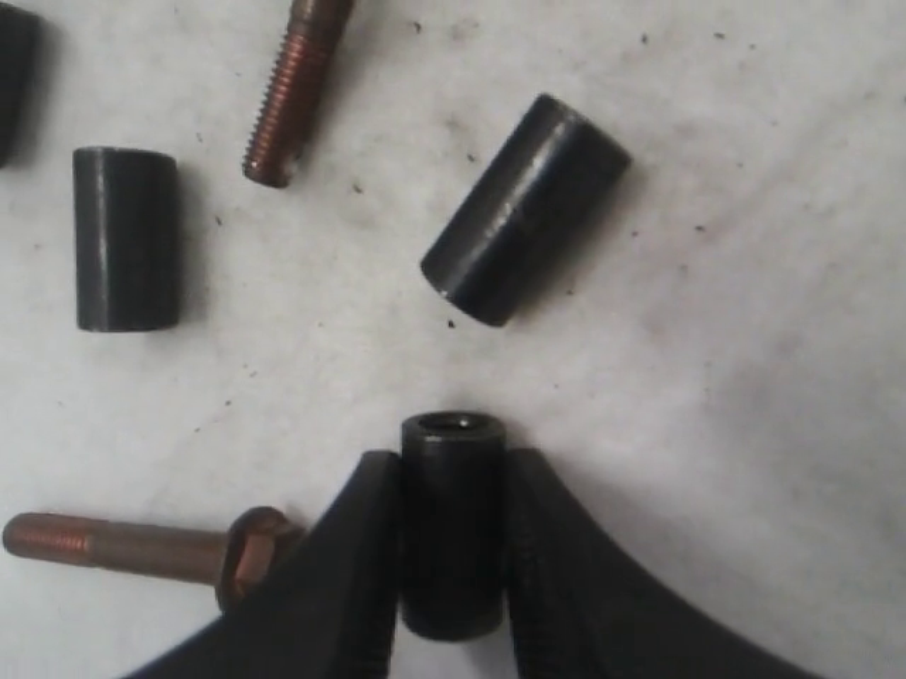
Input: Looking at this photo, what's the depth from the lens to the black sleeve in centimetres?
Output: 10.7 cm.
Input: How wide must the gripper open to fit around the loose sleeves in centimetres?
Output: 1.7 cm.
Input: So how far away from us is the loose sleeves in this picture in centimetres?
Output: 10.3 cm.
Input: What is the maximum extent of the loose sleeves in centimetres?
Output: 3.4 cm.
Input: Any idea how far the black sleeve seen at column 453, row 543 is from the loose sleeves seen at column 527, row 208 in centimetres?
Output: 5.2 cm.
